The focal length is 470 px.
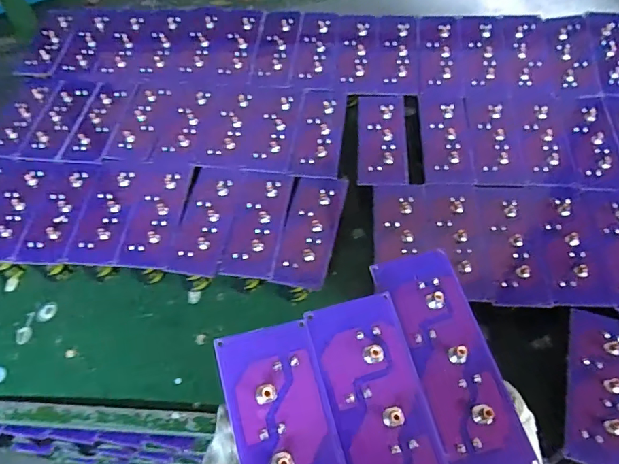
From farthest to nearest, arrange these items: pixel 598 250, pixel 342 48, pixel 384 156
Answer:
pixel 342 48 > pixel 384 156 > pixel 598 250

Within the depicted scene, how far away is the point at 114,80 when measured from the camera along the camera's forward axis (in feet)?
2.112

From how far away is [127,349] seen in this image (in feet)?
1.605

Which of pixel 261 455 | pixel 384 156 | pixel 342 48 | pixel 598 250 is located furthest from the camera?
pixel 342 48

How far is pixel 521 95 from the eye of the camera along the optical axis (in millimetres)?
592

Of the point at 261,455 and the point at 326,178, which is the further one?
the point at 326,178

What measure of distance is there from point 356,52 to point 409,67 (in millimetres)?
76

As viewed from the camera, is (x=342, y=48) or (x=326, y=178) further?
(x=342, y=48)

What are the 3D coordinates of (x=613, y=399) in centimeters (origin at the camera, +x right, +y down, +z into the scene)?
(24.5, 13.5, 38.2)

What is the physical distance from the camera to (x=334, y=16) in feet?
2.225

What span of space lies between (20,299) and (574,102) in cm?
68.7

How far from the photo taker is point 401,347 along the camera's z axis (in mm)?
278

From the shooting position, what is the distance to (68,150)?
1.890 feet

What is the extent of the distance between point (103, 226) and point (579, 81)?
59.4 centimetres

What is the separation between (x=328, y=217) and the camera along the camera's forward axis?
50.6cm

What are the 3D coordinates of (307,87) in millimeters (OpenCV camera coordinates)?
(-2, -187, 614)

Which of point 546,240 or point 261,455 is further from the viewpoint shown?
point 546,240

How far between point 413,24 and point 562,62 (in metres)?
0.199

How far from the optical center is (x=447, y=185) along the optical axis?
20.46 inches

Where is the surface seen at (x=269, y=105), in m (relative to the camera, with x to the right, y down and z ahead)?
(-0.050, -0.161, 0.601)

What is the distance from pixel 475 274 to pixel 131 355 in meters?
0.355

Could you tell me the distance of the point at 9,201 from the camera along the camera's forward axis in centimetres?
53.5

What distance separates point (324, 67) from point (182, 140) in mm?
212
